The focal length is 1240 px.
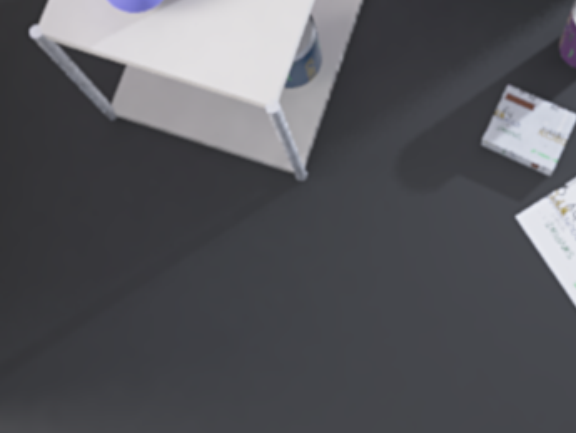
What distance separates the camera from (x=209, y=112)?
1.465m

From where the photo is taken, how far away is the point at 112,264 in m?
1.463

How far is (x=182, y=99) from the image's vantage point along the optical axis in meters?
1.471

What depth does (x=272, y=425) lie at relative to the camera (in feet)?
4.638

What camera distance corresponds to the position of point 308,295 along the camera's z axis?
1.435 metres

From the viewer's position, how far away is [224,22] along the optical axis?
3.829 feet

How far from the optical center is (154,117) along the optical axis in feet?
4.825
